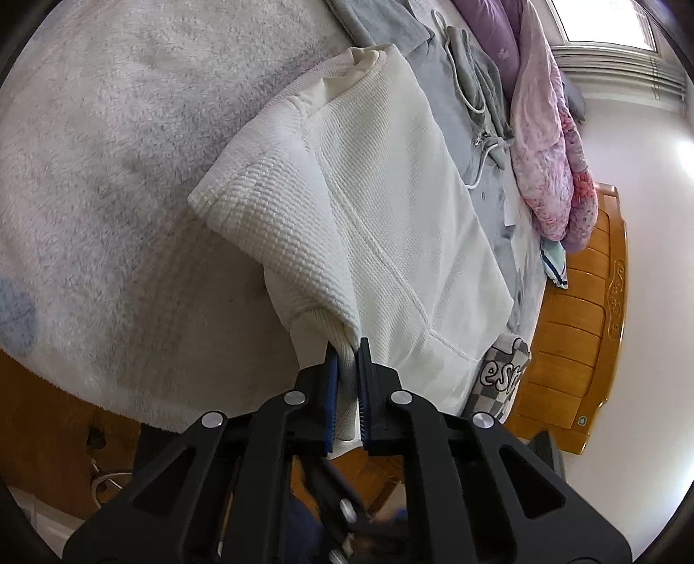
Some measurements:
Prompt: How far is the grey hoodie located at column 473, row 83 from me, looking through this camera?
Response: 0.326 metres.

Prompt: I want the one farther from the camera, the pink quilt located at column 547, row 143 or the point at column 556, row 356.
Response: The point at column 556, row 356.

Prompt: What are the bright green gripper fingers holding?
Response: The gripper fingers are black, not green, and they are holding white fabric.

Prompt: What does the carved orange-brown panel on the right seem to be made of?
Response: Wood

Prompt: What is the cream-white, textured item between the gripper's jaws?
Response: It is a piece of clothing that looks like a knit sweater.

